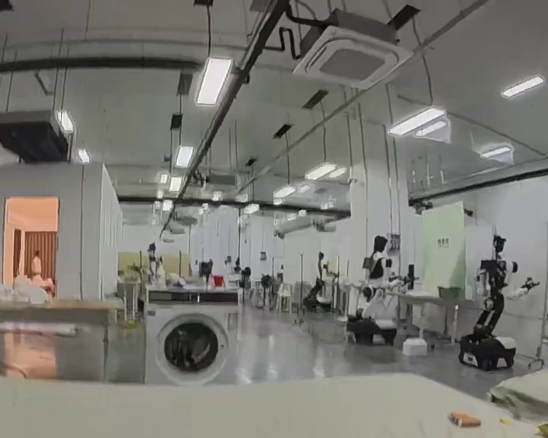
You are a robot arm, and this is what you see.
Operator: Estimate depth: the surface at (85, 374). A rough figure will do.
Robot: 271 cm
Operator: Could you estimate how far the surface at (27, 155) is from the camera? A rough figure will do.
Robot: 588 cm
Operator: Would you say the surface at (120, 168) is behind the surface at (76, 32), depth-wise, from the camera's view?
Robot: yes
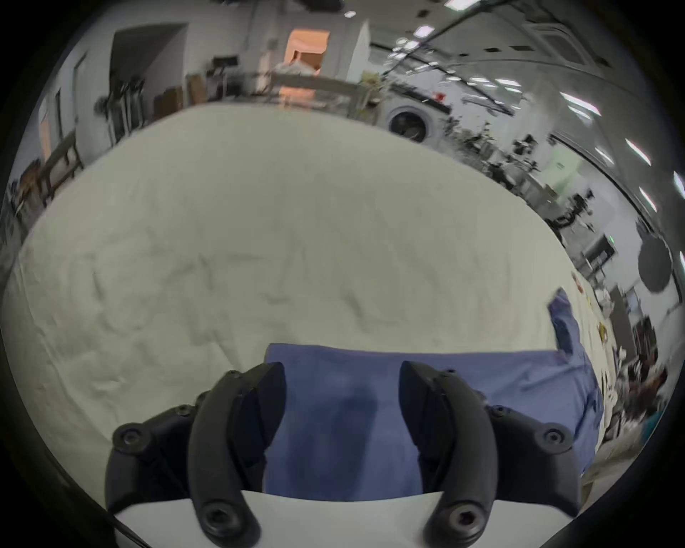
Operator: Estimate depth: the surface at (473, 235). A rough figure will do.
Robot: 30 cm
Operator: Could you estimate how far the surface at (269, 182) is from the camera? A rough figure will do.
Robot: 24 cm
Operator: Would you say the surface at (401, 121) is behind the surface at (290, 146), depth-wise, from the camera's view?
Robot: yes
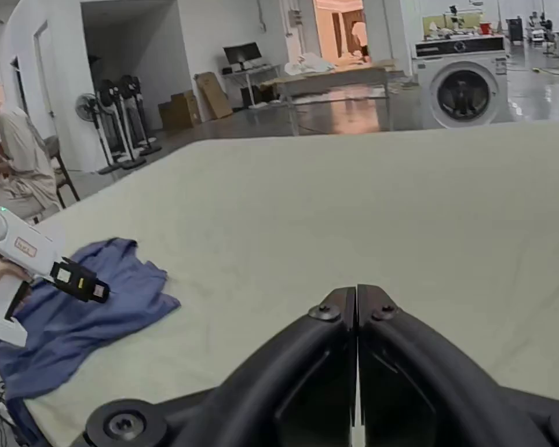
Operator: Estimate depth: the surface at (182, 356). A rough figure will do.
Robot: 42 cm
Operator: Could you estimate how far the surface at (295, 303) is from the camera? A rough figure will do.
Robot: 46 cm
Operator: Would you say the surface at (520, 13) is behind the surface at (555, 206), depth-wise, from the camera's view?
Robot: yes
